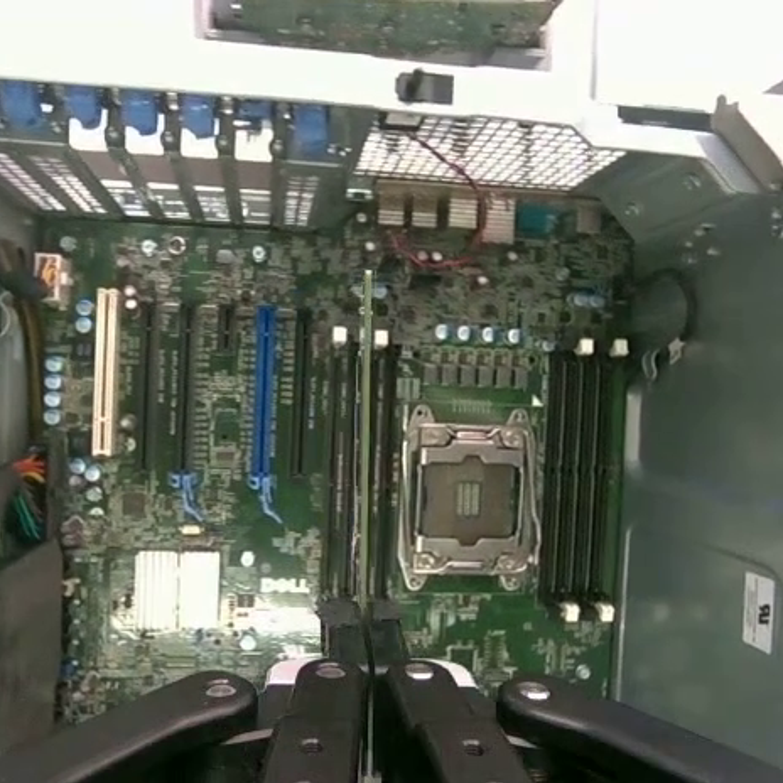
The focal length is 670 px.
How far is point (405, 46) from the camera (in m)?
0.344
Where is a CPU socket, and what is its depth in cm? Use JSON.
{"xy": [466, 515], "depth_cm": 37.1}
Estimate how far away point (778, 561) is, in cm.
25.8
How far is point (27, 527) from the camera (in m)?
0.320
